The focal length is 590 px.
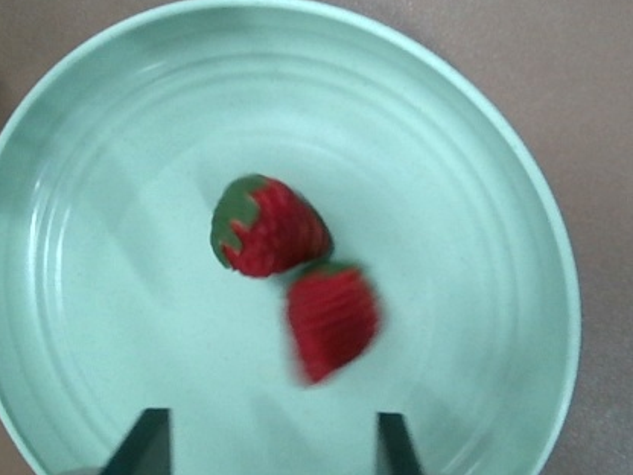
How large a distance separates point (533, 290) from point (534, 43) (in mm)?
75

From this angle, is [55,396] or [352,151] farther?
[55,396]

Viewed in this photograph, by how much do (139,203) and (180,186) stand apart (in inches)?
0.65

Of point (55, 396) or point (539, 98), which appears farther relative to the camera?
point (55, 396)

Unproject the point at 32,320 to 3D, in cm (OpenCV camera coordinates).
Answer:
(-10.3, 3.0, 21.1)

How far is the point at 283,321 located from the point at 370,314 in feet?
0.10

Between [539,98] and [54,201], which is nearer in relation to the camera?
[539,98]

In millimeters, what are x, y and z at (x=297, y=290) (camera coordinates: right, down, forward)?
(-6, 17, 188)

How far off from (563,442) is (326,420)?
8.2cm

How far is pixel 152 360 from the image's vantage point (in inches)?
8.44

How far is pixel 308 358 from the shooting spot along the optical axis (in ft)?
0.61

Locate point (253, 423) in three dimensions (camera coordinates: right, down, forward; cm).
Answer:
(-2.3, 6.7, 21.2)

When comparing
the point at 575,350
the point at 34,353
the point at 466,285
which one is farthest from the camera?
the point at 34,353

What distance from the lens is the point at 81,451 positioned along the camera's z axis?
0.22 metres

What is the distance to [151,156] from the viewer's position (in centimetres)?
19.9

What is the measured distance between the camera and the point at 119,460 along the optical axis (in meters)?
0.13

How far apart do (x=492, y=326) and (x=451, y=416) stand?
0.112 feet

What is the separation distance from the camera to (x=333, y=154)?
0.19 meters

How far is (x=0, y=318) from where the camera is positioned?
207 millimetres

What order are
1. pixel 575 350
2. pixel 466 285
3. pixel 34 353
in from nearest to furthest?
pixel 575 350 < pixel 466 285 < pixel 34 353

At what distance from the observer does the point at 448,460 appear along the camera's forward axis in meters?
0.20

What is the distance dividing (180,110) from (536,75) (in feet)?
0.37

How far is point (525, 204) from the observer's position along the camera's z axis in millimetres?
171
